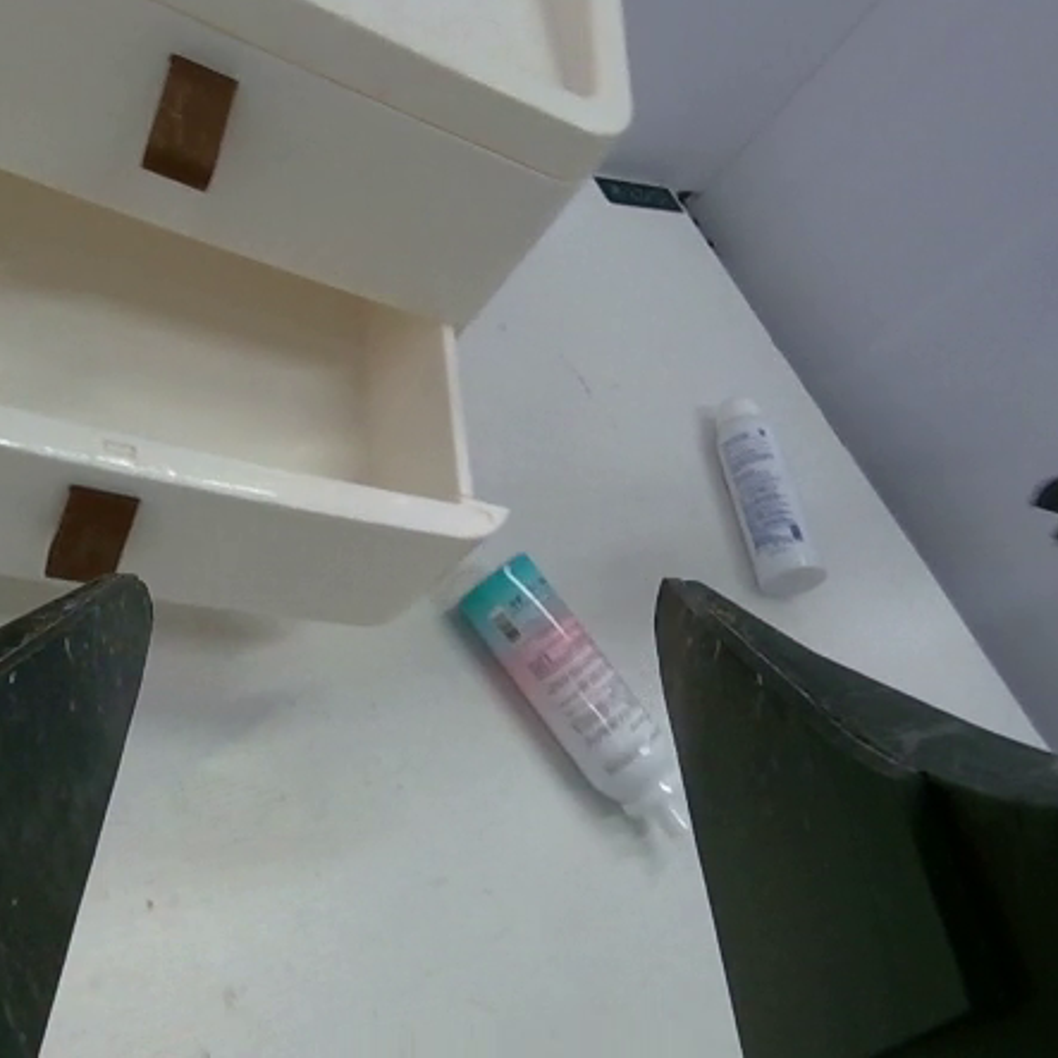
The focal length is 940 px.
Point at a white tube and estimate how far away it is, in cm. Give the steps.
Pixel: (765, 497)
Edges: (735, 507), (794, 487)
Span in pixels = √((794 - 735)² + (507 - 487)²) = 62 px
Actual span ≈ 4.1 cm
Depth = focal length · actual span / span in pixels = 940 · 4.1 / 62 = 62.2 cm
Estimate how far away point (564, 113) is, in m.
0.299
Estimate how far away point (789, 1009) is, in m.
0.095
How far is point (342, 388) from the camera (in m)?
0.411
